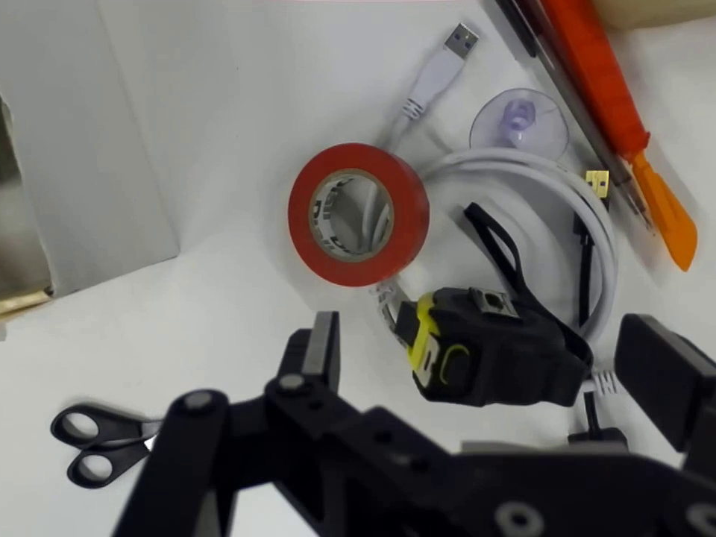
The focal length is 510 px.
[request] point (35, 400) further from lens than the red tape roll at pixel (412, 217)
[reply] yes
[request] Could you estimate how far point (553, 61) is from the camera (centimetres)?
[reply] The depth is 23.3 cm.
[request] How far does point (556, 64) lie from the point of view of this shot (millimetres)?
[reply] 233 mm or so.
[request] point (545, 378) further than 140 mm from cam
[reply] yes
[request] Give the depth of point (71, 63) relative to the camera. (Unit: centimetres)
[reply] Maybe 22.3 cm.
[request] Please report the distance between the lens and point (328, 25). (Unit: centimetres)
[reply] It's roughly 24.6 cm from the lens.
